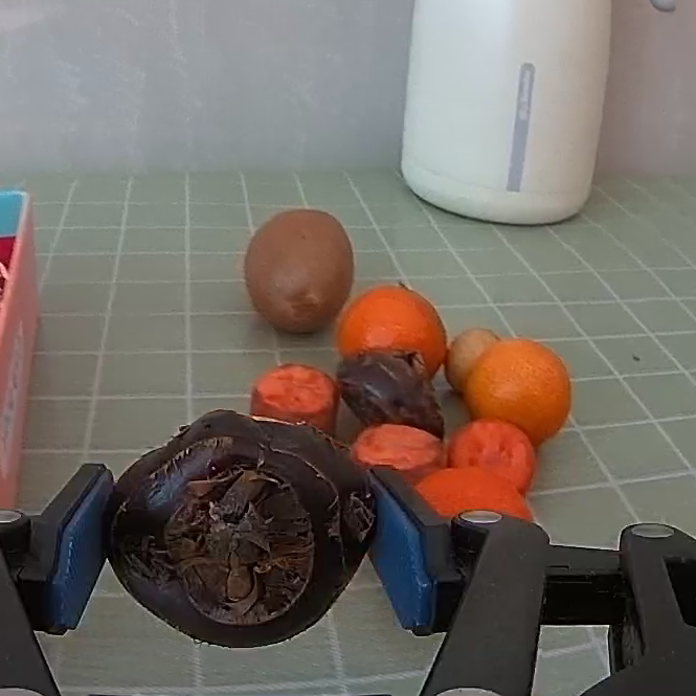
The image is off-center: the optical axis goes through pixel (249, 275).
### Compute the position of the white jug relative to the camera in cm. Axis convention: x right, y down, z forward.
(15.0, -14.5, 39.9)

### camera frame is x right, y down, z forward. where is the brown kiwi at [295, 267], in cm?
(2.2, -1.1, 31.5)

